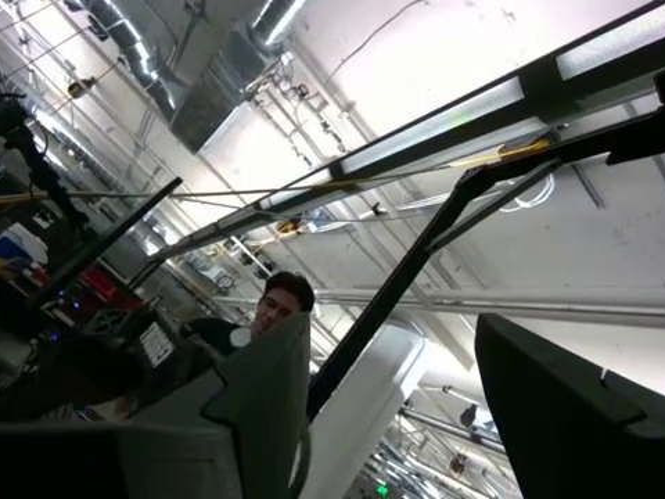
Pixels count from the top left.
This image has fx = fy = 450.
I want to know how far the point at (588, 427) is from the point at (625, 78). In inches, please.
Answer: 17.3 in
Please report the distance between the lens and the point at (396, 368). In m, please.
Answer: 4.200 m
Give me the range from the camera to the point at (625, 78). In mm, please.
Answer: 390 mm
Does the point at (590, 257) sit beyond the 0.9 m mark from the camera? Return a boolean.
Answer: false
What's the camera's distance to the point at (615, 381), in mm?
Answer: 68 mm
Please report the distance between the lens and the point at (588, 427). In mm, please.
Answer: 61 mm
